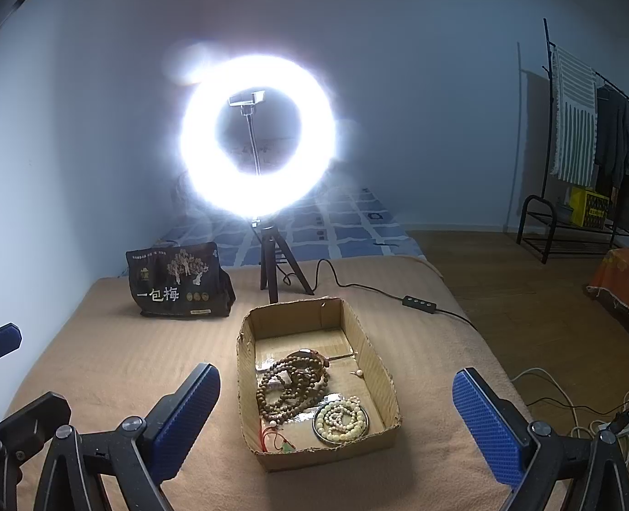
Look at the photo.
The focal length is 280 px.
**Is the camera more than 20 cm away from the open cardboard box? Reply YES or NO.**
YES

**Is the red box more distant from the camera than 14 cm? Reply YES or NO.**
no red box in view

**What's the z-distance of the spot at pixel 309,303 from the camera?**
roughly 46.6 cm

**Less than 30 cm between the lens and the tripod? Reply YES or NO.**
NO

